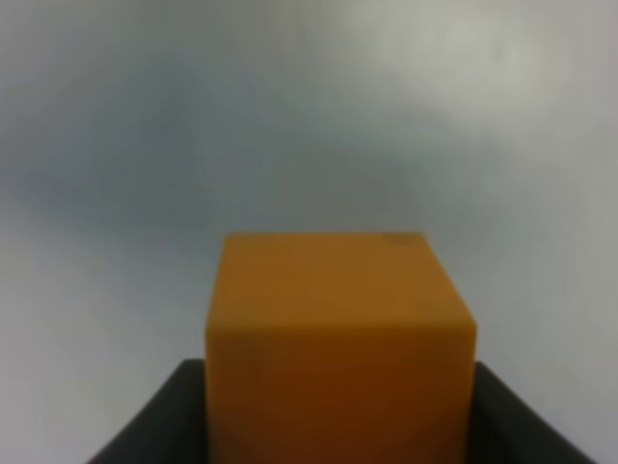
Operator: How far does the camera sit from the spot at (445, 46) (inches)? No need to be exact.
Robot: It's 7 inches away.
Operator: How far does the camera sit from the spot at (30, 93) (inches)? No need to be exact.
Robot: It's 7 inches away.
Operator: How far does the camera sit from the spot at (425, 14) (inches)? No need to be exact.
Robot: It's 6 inches away.
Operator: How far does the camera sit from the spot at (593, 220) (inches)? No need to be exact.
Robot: It's 7 inches away.
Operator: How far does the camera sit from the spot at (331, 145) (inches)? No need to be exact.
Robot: It's 7 inches away.
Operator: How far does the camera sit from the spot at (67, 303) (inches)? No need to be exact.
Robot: It's 8 inches away.
